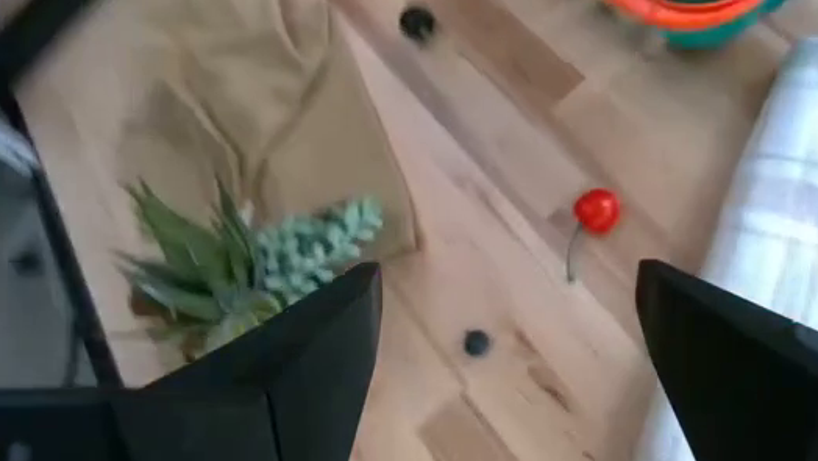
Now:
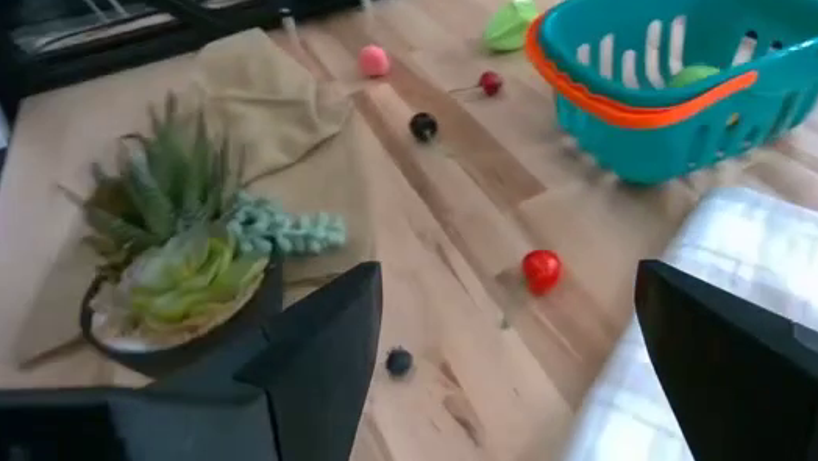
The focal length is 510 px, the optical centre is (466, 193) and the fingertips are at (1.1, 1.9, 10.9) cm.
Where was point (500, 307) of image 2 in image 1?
[561, 257]
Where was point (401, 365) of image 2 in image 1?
[480, 340]
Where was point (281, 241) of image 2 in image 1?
[321, 275]
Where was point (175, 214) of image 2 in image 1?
[213, 301]
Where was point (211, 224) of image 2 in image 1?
[250, 294]
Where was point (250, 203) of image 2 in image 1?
[275, 243]
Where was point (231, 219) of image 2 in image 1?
[266, 276]
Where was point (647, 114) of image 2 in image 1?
[698, 13]
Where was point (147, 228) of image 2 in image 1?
[198, 320]
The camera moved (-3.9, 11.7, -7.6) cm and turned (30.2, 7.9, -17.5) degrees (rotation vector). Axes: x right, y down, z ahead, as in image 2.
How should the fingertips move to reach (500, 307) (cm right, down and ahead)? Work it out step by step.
In image 1: (561, 257)
Lens distortion: small
With the camera's turn undone = (561, 257) rotated by (-30.2, -7.9, 17.5) degrees = (426, 598)
Disparity in y = 598 - 307 = 291 px
Pixels from centre = 598 - 193 = 405 px
Depth = (focal length * move down - pixels from centre * move ahead) / disparity = (510 * 11.7 - 405 * (-7.6)) / 291 = (5967 - (-3078)) / 291 = 9045 / 291 = 31.1 cm
Right of the camera = (x - centre x) * depth / focal length = (500 - 466) * 31.1 / 510 = 2.1 cm
Down from the camera = (y - centre y) * depth / focal length = (307 - 193) * 31.1 / 510 = 7.0 cm
Offset = (right, down, depth) - fingertips = (2.1, 7.0, 31.1) - (1.1, 1.9, 10.9) = (1.0, 5.1, 20.2) cm
Between the fingers? no
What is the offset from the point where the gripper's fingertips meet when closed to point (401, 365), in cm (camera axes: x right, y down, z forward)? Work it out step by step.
In image 1: (480, 340)
Lens distortion: small
With the camera's turn undone = (480, 340) rotated by (-30.2, -7.9, 17.5) degrees = (284, 709)
Disparity in y = 709 - 365 = 344 px
Pixels from centre = 709 - 193 = 516 px
Depth = (focal length * move down - pixels from centre * move ahead) / disparity = (510 * 11.7 - 516 * (-7.6)) / 344 = (5967 - (-3921.6)) / 344 = 9888.6 / 344 = 28.7 cm
Right of the camera = (x - centre x) * depth / focal length = (401 - 466) * 28.7 / 510 = -3.7 cm
Down from the camera = (y - centre y) * depth / focal length = (365 - 193) * 28.7 / 510 = 9.7 cm
Offset = (right, down, depth) - fingertips = (-3.7, 9.7, 28.7) - (1.1, 1.9, 10.9) = (-4.8, 7.8, 17.8) cm
Between the fingers? no
